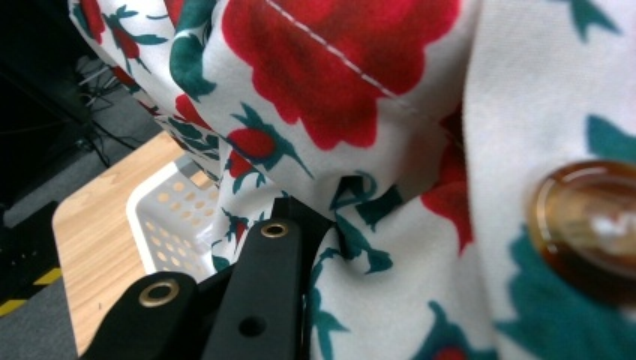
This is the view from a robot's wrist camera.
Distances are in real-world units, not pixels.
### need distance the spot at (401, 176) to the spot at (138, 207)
22.1 centimetres.

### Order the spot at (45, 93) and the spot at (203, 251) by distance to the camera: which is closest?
The spot at (203, 251).

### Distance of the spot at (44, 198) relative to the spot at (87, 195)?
126.9 centimetres.

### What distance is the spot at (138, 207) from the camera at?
23.6 centimetres.

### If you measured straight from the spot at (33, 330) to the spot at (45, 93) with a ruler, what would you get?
79.7 centimetres.

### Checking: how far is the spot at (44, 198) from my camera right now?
129.9 centimetres.

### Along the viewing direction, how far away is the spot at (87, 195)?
35.7 centimetres.

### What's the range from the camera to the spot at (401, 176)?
7.4 centimetres.

